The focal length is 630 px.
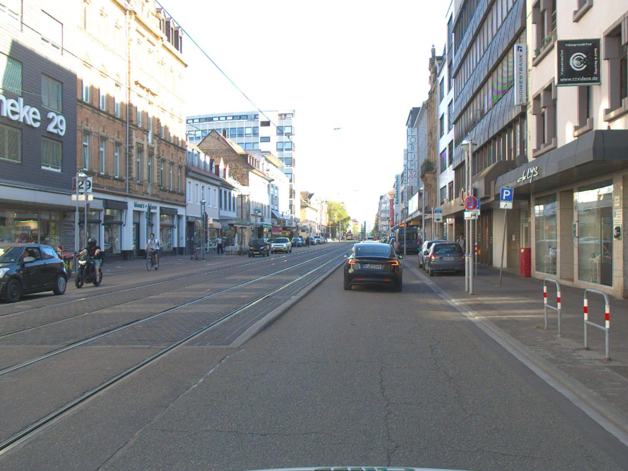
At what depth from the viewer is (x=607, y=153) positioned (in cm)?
1377

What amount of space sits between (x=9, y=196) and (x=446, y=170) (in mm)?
37105

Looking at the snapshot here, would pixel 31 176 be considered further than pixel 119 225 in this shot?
No

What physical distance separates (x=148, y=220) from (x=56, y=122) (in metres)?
9.70

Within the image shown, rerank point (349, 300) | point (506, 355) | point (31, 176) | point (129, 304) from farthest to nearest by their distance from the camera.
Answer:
point (31, 176) → point (349, 300) → point (129, 304) → point (506, 355)

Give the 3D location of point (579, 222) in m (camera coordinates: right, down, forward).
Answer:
(8.19, -0.39, 19.35)

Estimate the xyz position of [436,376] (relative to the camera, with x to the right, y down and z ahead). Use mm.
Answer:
(1440, 1583, 7433)

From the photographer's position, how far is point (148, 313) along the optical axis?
1322 centimetres

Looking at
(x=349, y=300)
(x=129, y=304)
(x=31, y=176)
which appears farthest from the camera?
(x=31, y=176)

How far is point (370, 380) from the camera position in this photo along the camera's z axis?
7.07 metres

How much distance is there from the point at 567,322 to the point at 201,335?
687cm

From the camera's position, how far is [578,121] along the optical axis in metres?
19.5

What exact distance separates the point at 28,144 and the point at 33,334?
23.3 metres

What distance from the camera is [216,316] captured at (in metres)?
12.6

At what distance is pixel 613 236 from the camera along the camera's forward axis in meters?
16.3

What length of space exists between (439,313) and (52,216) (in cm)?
2566

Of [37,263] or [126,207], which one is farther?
[126,207]

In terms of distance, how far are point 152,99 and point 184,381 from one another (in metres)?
44.1

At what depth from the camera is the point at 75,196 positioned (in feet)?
107

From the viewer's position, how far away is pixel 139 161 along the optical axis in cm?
4607

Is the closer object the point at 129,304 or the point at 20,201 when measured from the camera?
the point at 129,304

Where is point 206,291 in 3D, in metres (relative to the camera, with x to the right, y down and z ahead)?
(-3.16, 1.57, 18.72)

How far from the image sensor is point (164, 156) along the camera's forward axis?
51.5 metres
